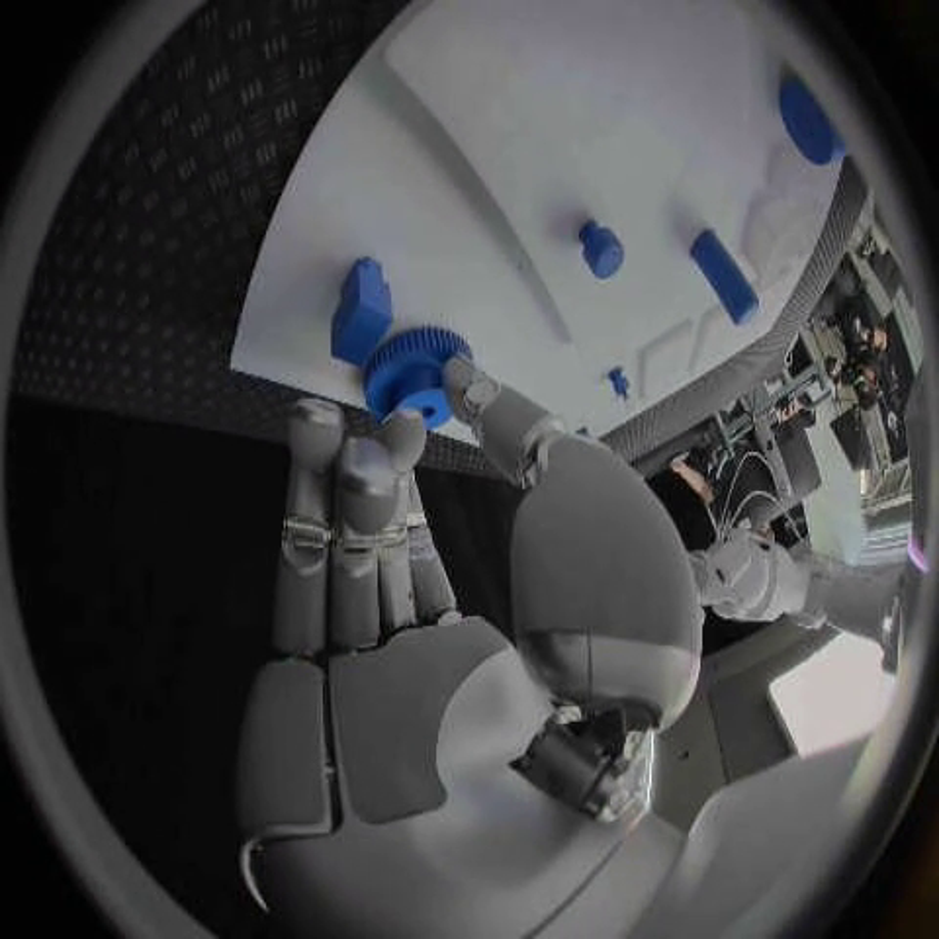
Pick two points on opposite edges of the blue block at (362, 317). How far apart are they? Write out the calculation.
True span ≈ 2.9 cm
Opposite edges: (348, 363), (379, 264)
Span in the image = √((379 - 348)² + (363 - 264)²) = 104 px
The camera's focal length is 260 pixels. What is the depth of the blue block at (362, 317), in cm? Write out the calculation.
Depth = focal length × true span / span in the image = 260 × 2.9 / 104 = 7.2 cm
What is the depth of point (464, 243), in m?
0.082
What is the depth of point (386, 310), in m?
0.071
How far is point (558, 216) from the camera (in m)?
0.068
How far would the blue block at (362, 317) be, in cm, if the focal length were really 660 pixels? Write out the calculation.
Depth = focal length × true span / span in the image = 660 × 2.9 / 104 = 18.4 cm
